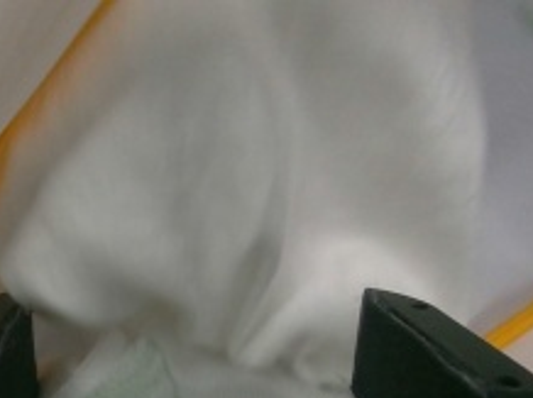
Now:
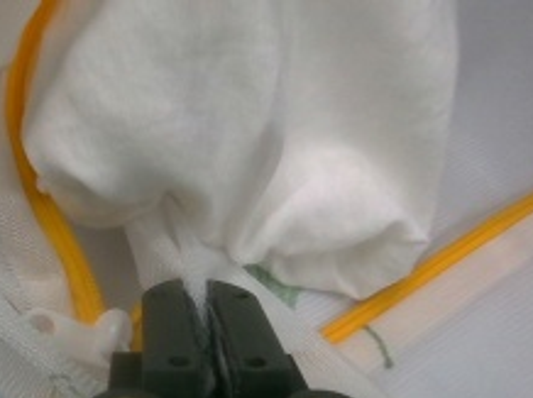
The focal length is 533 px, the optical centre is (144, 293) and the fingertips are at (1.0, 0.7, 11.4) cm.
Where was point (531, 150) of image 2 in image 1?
out of view
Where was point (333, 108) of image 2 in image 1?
[345, 204]
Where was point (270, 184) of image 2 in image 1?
[271, 283]
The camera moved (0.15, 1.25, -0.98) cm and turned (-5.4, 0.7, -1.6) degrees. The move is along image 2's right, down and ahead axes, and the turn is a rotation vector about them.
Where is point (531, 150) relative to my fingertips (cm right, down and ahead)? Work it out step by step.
Same point in image 1: out of view, so can't triangulate
Depth ~ 16.8 cm
Right of the camera ~ 12.4 cm
Down from the camera ~ -4.6 cm
Offset = (right, down, depth) - fingertips = (12.4, -4.6, 16.8) - (1.0, 0.7, 11.4) = (11.4, -5.3, 5.4) cm
Between the fingers? no
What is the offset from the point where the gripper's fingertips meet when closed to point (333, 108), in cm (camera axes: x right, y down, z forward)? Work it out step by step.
Same point in image 1: (345, 204)
Lens distortion: small
Without the rotation = (345, 204) rotated by (5.4, -0.7, 1.6) degrees = (345, 158)
Disparity in y = 158 - 108 = 50 px
Pixels from centre = 158 - 293 = -135 px
Depth = (focal length * move down - pixels from centre * move ahead) / disparity = (533 * 1.25 - (-135) * (-0.98)) / 50 = (666.25 - 132.3) / 50 = 533.95 / 50 = 10.7 cm
Right of the camera = (x - centre x) * depth / focal length = (333 - 144) * 10.7 / 533 = 3.8 cm
Down from the camera = (y - centre y) * depth / focal length = (108 - 293) * 10.7 / 533 = -3.7 cm
Offset = (right, down, depth) - fingertips = (3.8, -3.7, 10.7) - (1.0, 0.7, 11.4) = (2.8, -4.4, -0.7) cm
Between the fingers? no
